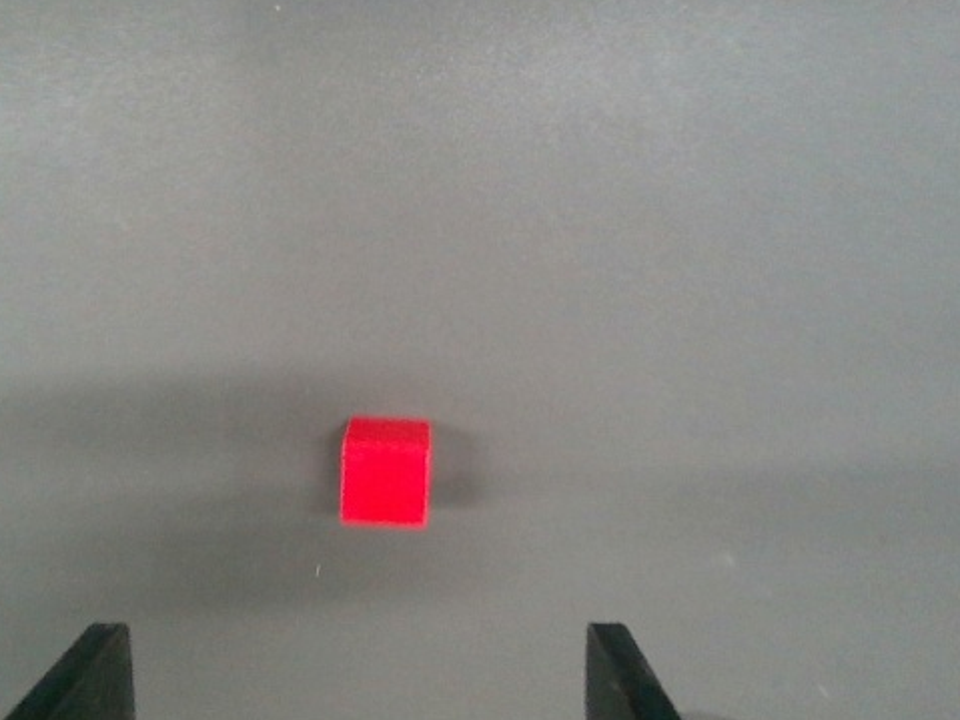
[request] i wonder if the red cube is wider than 0.02 m
Format: JSON
[reply] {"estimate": true}
